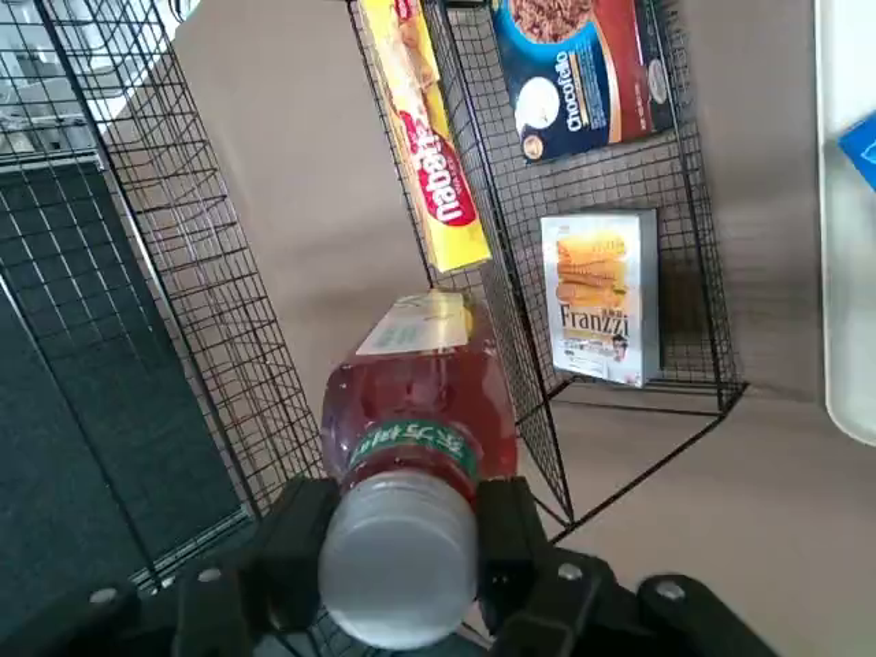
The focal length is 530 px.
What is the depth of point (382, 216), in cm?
72.9
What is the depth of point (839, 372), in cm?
41.6
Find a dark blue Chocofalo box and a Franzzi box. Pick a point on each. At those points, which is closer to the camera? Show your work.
Dark blue Chocofalo box: pixel (578, 71), depth ≈ 41.0 cm
Franzzi box: pixel (601, 294), depth ≈ 48.3 cm
Compare the depths: 41.0 < 48.3
Closer: dark blue Chocofalo box
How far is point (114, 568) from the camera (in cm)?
158.5
